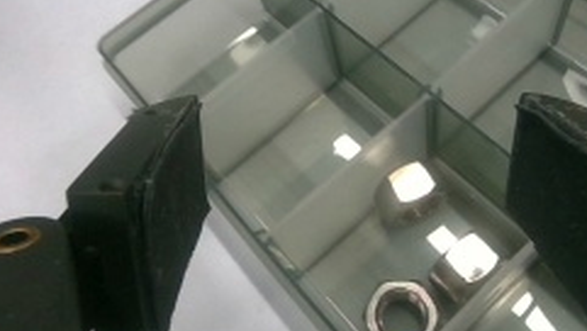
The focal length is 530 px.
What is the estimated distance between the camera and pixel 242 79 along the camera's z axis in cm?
16.8

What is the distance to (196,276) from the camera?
18.4 cm

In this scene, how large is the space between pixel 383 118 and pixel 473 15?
57mm

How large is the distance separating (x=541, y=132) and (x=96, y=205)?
74mm

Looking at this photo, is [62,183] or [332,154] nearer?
[332,154]

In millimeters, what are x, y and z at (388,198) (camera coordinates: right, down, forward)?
(30, 10, 166)

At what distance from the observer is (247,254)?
0.600ft

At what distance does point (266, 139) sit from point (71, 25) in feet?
0.41

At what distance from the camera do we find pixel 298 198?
0.19m

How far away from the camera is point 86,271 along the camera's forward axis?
0.07m

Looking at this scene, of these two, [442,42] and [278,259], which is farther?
[442,42]

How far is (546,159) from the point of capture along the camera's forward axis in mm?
92

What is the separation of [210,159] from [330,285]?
5.9cm

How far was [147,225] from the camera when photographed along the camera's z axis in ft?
0.24

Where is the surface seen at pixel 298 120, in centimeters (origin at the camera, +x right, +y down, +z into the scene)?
(0.2, -1.7, 20.1)

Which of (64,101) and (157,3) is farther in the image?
(64,101)

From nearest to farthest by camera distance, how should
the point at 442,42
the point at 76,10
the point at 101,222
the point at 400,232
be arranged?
the point at 101,222, the point at 400,232, the point at 442,42, the point at 76,10

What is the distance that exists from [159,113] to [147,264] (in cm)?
3.2

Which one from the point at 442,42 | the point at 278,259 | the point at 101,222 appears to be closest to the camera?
the point at 101,222

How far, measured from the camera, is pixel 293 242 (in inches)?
6.00

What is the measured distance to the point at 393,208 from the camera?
0.17 meters

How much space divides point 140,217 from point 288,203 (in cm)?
11.6

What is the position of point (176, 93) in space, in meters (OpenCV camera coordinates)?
(-0.048, -0.030, 0.220)
